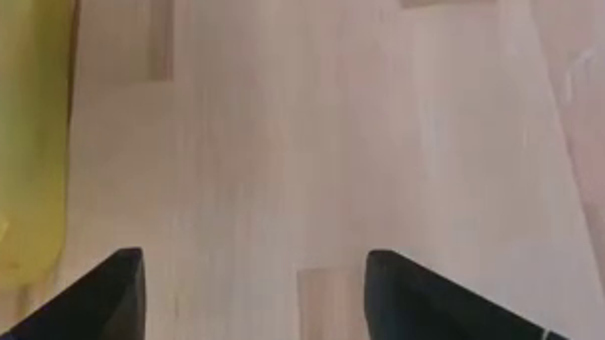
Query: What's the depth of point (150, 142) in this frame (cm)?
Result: Approximately 24.0 cm
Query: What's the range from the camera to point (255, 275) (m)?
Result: Approximately 0.215 m
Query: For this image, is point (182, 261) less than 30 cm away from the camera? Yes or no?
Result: Yes
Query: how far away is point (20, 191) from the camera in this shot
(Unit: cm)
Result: Approximately 19.8 cm
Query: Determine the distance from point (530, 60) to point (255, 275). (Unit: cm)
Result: Approximately 11.6 cm
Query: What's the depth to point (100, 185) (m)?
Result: Approximately 0.237 m
